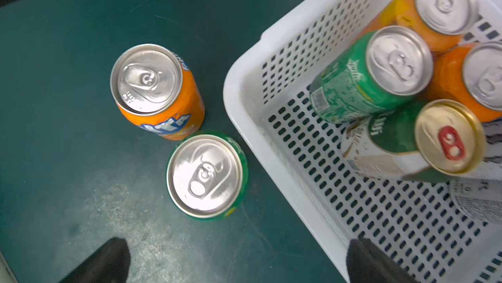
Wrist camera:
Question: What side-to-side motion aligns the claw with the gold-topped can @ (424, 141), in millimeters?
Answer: 144 to the right

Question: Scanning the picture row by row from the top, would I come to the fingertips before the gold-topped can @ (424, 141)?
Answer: no

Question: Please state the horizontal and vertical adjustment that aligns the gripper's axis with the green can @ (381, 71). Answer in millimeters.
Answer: 115 to the right, 40 up

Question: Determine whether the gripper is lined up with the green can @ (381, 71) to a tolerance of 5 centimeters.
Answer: no

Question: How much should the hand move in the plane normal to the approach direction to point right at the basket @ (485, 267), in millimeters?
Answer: 281 to the right, 163 down

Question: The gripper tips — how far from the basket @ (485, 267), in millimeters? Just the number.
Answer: 341

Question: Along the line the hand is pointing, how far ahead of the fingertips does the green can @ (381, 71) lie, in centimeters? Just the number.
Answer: 11.7

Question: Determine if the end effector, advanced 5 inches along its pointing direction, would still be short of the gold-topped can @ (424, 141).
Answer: no

